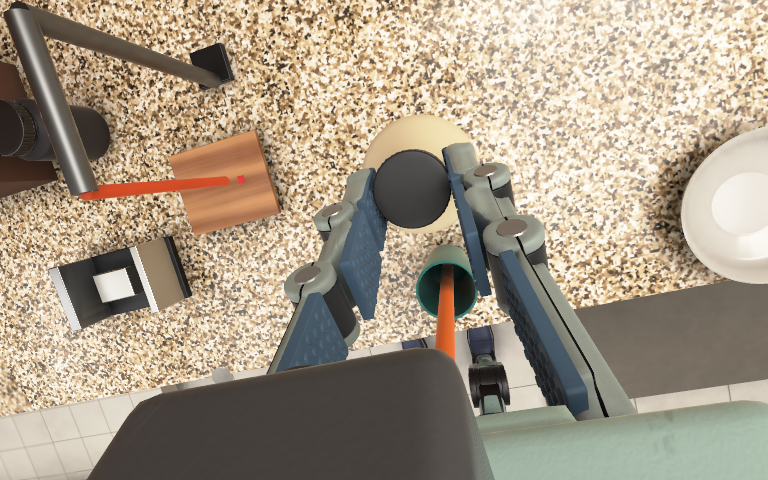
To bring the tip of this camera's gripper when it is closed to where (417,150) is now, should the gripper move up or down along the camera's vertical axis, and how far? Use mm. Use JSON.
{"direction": "up", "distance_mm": 20}

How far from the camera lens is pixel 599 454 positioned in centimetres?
4.2

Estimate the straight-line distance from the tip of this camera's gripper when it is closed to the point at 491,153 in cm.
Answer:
41.1

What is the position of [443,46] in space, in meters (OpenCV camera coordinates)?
(0.076, -0.248, 0.534)

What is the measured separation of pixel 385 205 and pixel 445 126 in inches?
3.25

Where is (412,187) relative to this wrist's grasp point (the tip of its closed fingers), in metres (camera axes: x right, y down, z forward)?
(-0.001, -0.006, -0.005)

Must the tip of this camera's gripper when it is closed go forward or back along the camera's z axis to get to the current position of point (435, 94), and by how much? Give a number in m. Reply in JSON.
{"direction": "forward", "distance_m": 0.375}

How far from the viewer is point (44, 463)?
1798 mm

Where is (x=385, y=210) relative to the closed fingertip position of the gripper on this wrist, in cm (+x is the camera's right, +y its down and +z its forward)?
(-1.2, 0.3, -0.2)

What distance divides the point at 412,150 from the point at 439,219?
0.076 meters

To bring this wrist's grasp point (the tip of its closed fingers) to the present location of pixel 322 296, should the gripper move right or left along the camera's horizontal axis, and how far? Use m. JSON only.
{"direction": "left", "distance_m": 0.030}

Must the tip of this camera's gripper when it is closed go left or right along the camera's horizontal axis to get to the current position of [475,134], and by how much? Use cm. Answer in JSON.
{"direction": "right", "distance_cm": 10.8}

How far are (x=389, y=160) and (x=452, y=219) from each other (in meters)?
0.084

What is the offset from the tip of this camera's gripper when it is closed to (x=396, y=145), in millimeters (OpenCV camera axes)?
(-6, -35, 49)

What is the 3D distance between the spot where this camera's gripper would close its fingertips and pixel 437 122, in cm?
7.7

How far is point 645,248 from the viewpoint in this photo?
540 mm

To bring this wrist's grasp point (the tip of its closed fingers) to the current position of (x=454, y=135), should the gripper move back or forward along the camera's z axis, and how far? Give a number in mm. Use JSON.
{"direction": "forward", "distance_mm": 55}

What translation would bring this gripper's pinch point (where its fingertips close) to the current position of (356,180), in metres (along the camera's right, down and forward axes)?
(-0.024, -0.010, 0.005)

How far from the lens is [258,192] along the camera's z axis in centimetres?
58.6

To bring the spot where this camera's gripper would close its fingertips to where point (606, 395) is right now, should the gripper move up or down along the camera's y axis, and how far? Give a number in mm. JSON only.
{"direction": "down", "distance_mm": 42}
